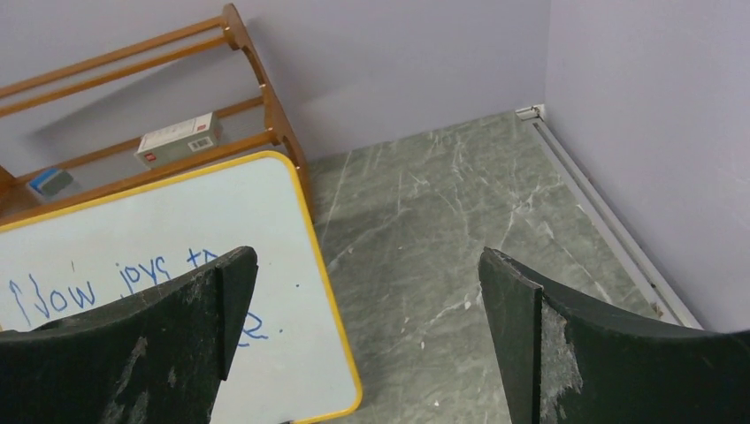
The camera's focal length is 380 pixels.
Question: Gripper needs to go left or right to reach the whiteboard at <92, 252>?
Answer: Left.

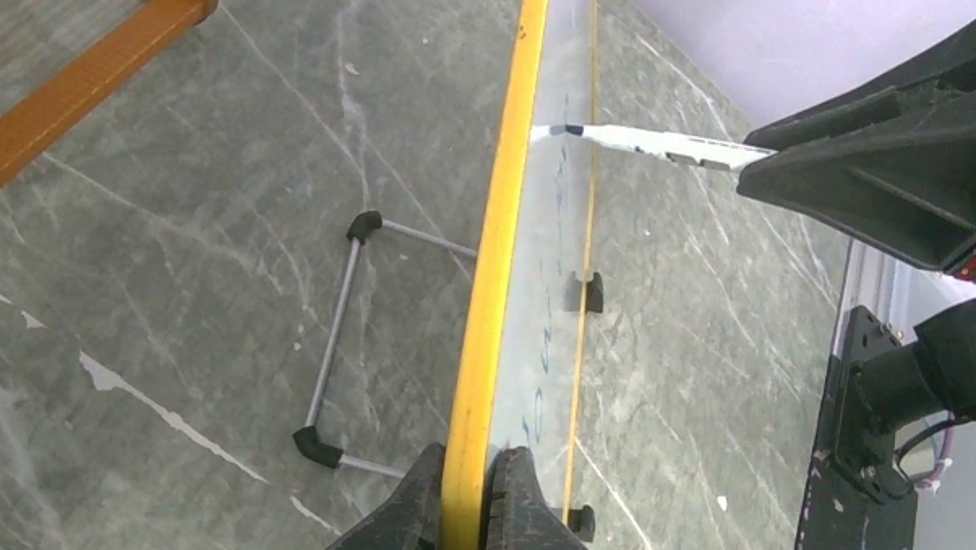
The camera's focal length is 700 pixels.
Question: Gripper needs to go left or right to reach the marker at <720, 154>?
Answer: Right.

